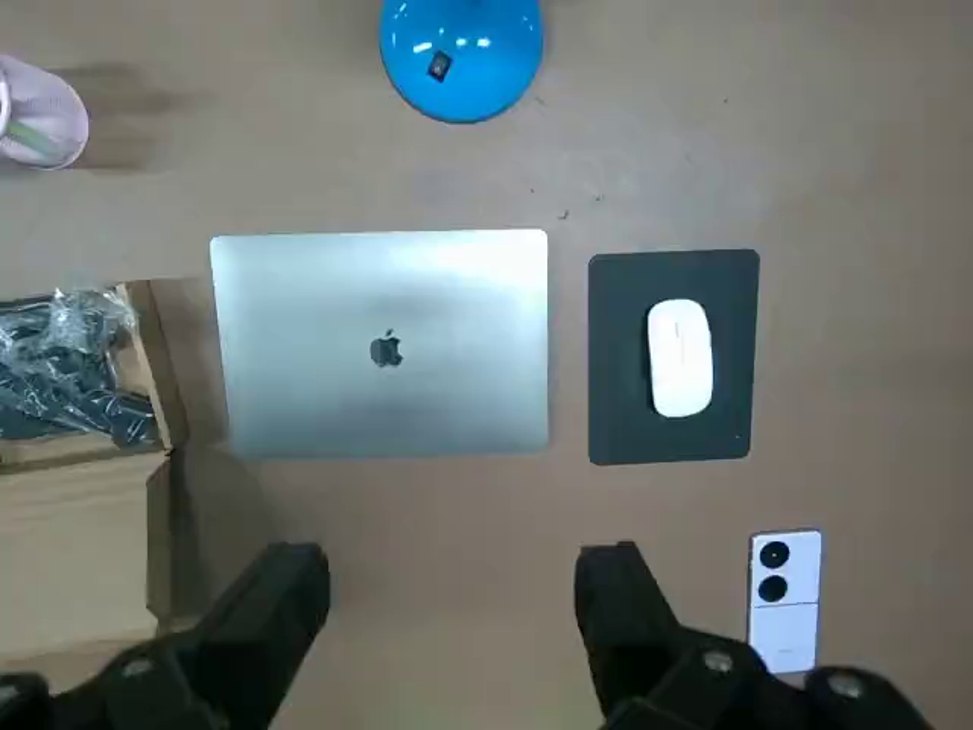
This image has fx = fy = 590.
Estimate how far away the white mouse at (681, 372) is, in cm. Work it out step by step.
Actual span ≈ 11.2 cm
Endpoints: (676, 299), (685, 416)
Apparent span = √((685 − 676)² + (416 − 299)²) = 117 px
Depth = focal length × actual span / apparent span = 590 × 11.2 / 117 = 56.5 cm
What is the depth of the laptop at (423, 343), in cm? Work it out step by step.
Actual span ≈ 30.5 cm
Endpoints: (223, 348), (546, 340)
Apparent span = √((546 − 223)² + (348 − 340)²) = 323 px
Depth = focal length × actual span / apparent span = 590 × 30.5 / 323 = 55.7 cm
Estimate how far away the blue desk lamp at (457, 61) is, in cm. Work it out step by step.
Actual span ≈ 13.3 cm
Endpoints: (383, 61), (540, 61)
Apparent span = 540 − 383 = 157 px
Depth = focal length × actual span / apparent span = 590 × 13.3 / 157 = 50.0 cm
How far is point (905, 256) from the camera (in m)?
0.56
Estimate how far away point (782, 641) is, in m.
0.64
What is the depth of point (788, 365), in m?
0.57
